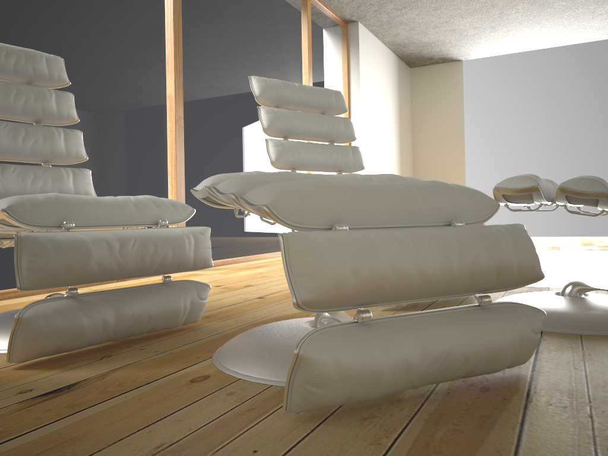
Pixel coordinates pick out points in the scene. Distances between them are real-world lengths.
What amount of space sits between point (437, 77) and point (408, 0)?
241cm

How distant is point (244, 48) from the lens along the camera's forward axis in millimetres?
3968

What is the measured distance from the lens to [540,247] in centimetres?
484

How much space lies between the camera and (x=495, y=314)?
101cm

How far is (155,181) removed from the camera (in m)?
3.08

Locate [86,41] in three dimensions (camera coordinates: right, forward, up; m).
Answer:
(-1.10, 2.66, 0.86)

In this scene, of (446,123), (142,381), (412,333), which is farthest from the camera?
(446,123)

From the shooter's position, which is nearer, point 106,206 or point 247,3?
point 106,206

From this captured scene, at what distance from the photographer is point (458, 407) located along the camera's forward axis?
0.88m

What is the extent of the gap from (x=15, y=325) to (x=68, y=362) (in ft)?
0.49

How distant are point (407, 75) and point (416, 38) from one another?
1142 millimetres

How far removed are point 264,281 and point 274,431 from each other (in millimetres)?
1874

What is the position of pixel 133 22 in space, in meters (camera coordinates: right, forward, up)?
(-0.95, 2.95, 1.07)

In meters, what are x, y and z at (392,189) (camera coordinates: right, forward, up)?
(0.17, 1.04, 0.04)

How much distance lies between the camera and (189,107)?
337cm

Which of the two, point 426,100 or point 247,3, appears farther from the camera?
point 426,100

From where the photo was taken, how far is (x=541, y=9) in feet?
18.1

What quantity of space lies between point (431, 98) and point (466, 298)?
5947mm

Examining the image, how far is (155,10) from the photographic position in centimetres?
312

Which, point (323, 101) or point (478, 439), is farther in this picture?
point (323, 101)

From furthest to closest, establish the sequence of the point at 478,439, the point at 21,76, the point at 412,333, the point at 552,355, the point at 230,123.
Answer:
1. the point at 230,123
2. the point at 21,76
3. the point at 552,355
4. the point at 412,333
5. the point at 478,439

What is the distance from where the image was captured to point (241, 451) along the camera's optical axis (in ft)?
2.40

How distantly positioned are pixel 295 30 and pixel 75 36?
98.6 inches
